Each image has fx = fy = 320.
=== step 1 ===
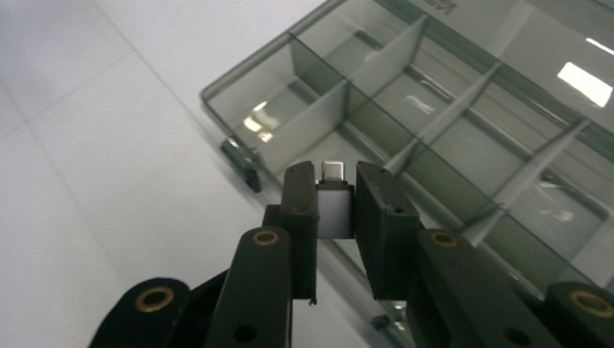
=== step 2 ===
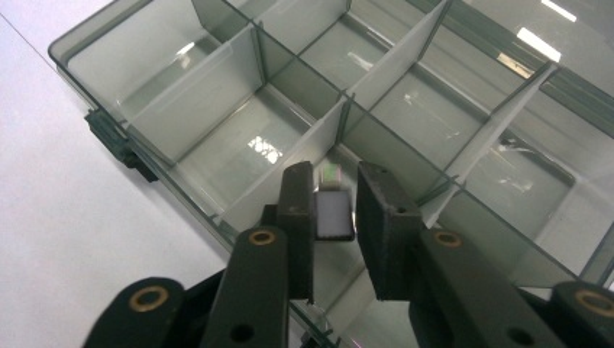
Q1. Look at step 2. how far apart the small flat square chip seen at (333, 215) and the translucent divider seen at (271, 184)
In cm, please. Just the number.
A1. 2.2

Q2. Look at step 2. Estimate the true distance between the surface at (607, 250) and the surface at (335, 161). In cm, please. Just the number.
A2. 10.0

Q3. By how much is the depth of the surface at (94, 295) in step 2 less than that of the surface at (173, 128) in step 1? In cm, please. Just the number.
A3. 8.1

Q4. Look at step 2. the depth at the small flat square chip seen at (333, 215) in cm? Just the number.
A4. 9.8

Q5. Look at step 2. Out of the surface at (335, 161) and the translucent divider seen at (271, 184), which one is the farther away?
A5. surface at (335, 161)

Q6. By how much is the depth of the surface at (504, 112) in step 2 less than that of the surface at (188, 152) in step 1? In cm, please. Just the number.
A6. 8.0

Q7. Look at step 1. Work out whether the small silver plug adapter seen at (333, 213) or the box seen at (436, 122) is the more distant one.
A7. box

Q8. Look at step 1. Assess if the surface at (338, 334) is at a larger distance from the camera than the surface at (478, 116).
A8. No.

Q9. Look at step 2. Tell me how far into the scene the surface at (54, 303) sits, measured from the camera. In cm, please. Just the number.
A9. 13.2

